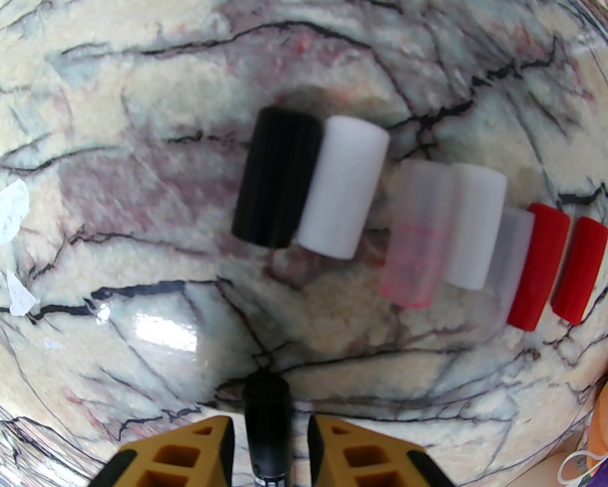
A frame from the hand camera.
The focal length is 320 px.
Which side of the red pen cap near 528,310, right or left in the image, would need padding to protect it from a sideways knock against the black cap near 286,142? -> left
Which half of the picture (left or right) would you mask so that the red pen cap near 528,310 stays visible? -> left
